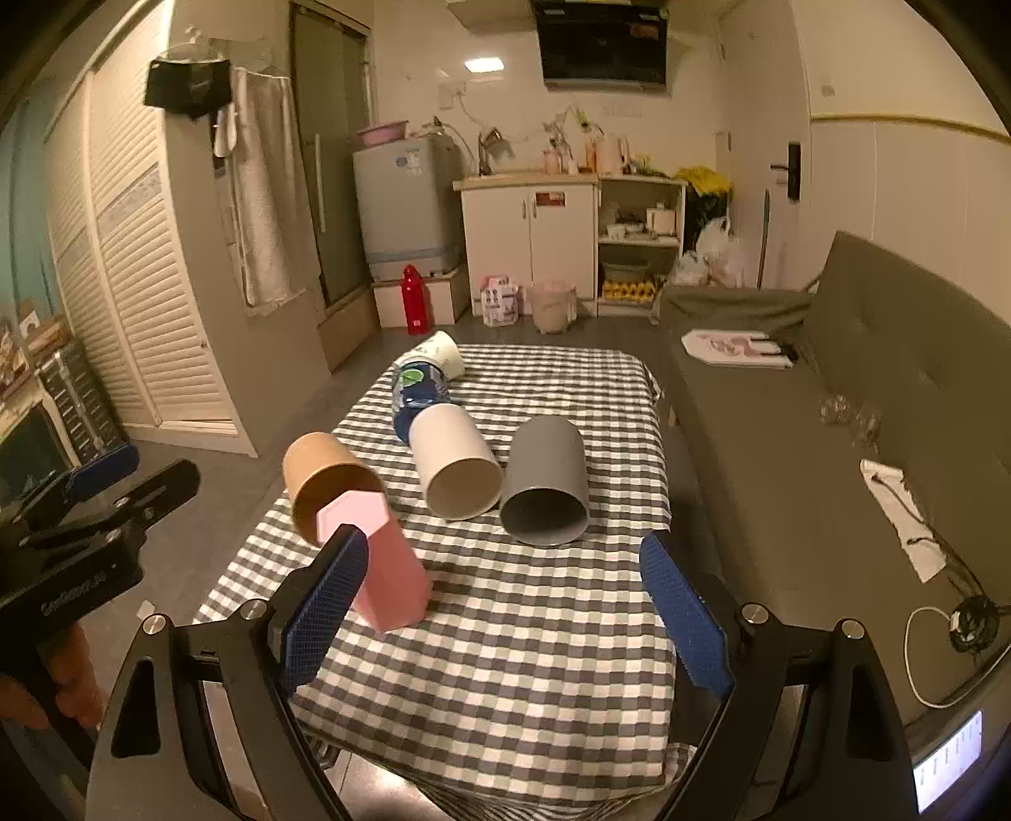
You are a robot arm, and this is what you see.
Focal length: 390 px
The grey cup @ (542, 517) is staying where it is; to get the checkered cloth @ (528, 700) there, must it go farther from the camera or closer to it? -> farther
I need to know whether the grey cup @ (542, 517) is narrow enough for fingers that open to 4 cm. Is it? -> No.
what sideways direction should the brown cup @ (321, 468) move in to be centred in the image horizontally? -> right
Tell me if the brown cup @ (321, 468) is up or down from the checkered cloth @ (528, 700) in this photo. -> up
